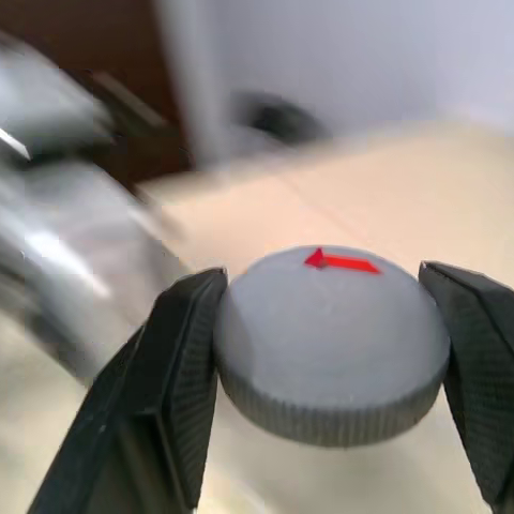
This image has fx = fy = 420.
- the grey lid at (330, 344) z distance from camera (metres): 0.080
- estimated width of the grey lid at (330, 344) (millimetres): 45
